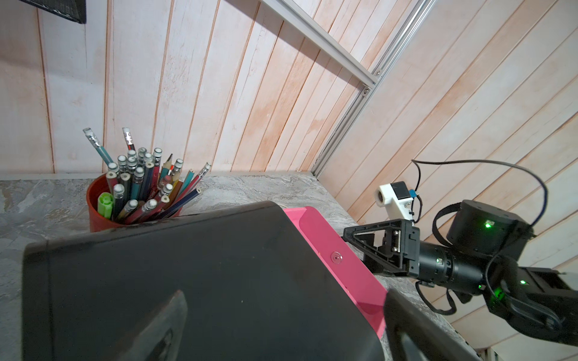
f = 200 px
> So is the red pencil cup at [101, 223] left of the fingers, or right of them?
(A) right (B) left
(B)
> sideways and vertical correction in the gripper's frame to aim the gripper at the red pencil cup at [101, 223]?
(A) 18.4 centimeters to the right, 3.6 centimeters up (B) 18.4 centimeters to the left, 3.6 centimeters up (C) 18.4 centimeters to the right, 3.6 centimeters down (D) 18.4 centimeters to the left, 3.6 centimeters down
(D)
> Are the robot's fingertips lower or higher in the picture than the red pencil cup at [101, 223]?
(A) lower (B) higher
(A)
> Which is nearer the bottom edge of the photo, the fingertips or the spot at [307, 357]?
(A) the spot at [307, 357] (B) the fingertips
(A)
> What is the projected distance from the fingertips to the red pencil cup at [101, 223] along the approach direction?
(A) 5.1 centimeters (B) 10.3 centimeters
(B)
